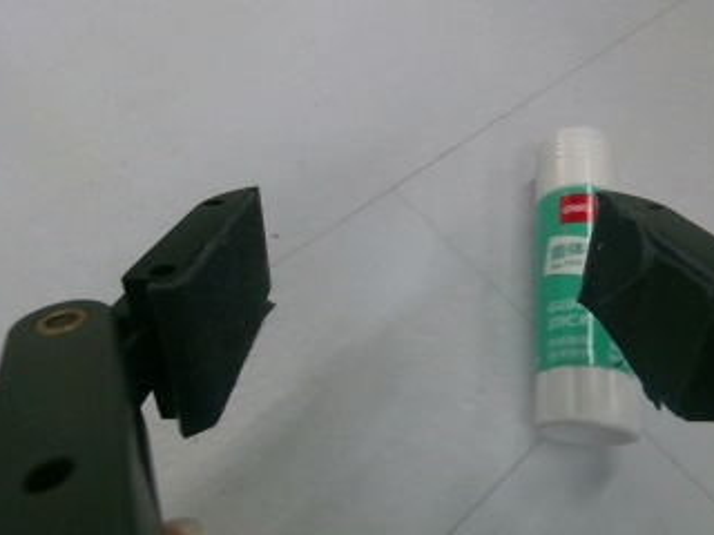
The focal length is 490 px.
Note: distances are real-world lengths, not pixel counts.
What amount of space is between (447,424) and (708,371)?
0.241 feet

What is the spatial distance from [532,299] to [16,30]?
0.794ft

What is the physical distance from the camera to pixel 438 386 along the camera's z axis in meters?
0.139

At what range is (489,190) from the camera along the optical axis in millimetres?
172

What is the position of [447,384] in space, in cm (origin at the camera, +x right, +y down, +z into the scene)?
(2.6, 3.4, 13.9)

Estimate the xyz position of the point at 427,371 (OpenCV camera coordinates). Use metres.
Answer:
(0.021, 0.030, 0.141)

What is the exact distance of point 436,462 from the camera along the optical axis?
0.422ft

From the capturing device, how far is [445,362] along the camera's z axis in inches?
5.60

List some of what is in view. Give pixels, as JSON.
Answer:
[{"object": "stick", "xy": [572, 286]}]

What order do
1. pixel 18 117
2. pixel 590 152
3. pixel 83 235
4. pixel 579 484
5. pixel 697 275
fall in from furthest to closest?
pixel 18 117 → pixel 83 235 → pixel 590 152 → pixel 579 484 → pixel 697 275

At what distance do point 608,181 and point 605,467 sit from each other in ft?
0.271

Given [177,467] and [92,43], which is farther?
[92,43]

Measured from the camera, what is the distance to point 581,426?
0.115m

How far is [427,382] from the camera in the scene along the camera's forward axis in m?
0.139

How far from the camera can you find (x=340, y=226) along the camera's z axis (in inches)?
6.56

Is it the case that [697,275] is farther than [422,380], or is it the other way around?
[422,380]

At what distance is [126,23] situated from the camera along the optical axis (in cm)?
22.3

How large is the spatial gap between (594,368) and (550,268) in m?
0.032
